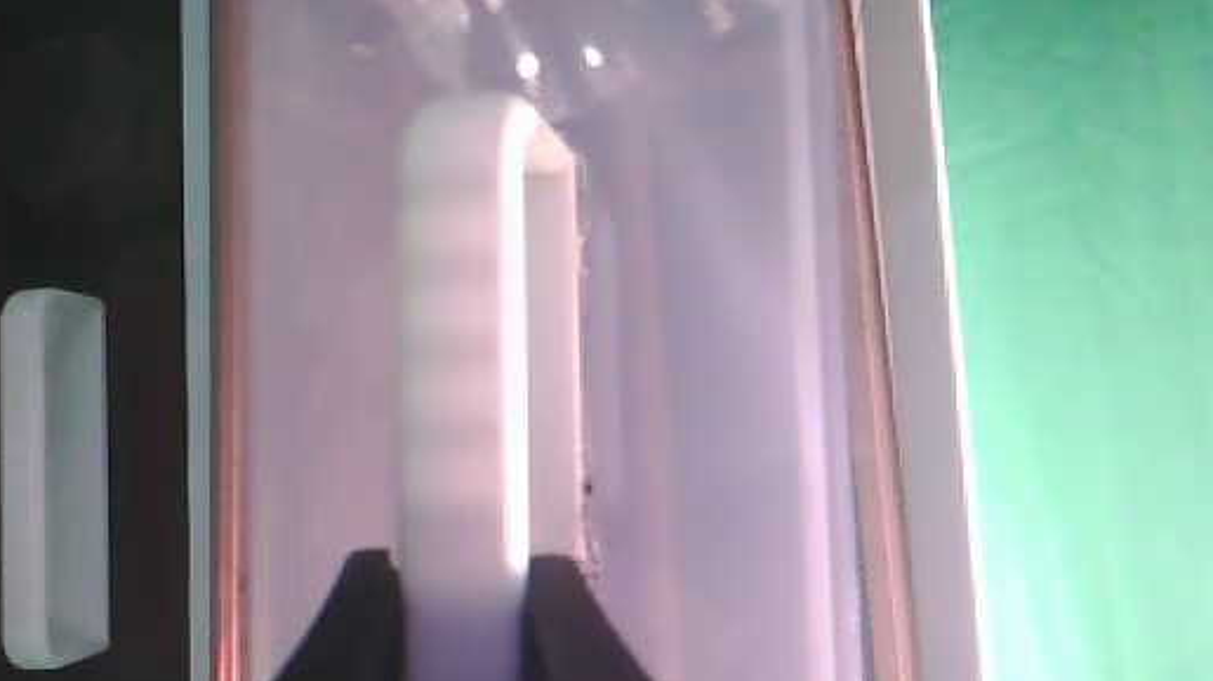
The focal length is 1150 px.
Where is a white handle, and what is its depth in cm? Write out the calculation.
Location: (52, 430)
Opposite edges: (51, 290), (55, 667)
Span in the image = sqrt((55 - 51)**2 + (667 - 290)**2) = 377 px
Actual span ~ 9.7 cm
Depth = focal length * actual span / span in the image = 1150 * 9.7 / 377 = 29.6 cm
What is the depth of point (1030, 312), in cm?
46.5
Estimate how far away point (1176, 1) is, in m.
0.459
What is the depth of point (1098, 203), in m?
0.462
